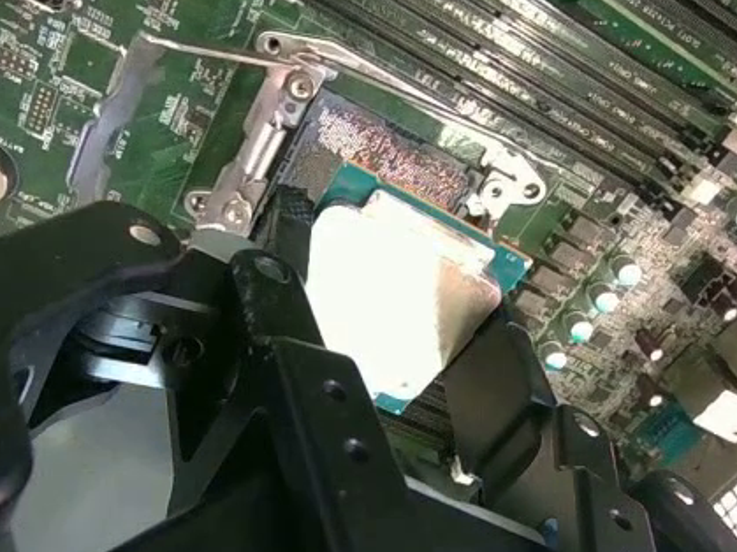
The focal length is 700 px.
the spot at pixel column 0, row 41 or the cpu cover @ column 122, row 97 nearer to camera cpu cover @ column 122, row 97
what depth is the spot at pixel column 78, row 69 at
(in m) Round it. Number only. 0.21
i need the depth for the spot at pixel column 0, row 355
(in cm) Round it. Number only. 7
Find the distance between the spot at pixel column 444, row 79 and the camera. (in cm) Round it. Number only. 21
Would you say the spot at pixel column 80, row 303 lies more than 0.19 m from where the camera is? No.
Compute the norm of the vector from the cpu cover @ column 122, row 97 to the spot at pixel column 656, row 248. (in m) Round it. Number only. 0.18
